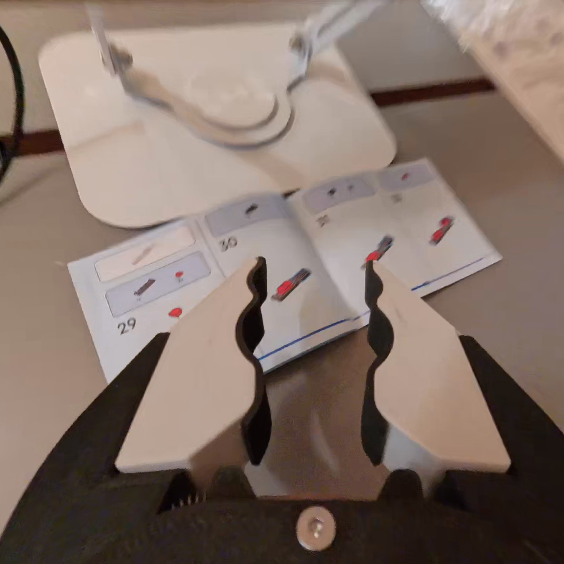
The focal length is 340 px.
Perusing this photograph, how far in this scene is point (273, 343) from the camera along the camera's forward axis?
0.18 metres

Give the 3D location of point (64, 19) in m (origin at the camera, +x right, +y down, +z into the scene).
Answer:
(-0.158, -0.193, 0.284)

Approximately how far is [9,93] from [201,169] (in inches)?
5.16

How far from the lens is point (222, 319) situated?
10.1cm

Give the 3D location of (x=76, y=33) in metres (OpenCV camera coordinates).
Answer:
(-0.147, -0.181, 0.279)

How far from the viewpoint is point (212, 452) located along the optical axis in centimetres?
6.5

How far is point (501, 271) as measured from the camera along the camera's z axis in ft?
0.77

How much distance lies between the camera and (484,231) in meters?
0.25

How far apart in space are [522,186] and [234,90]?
9.84 inches

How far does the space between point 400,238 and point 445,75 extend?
0.699 feet

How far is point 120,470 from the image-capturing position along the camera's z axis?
2.50 inches

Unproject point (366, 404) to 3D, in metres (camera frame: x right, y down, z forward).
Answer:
(0.022, 0.032, 0.082)

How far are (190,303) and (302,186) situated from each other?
11.5 centimetres

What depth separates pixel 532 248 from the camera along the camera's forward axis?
0.25 metres

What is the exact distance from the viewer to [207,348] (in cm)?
9.1

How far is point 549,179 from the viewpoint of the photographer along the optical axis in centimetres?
28.2
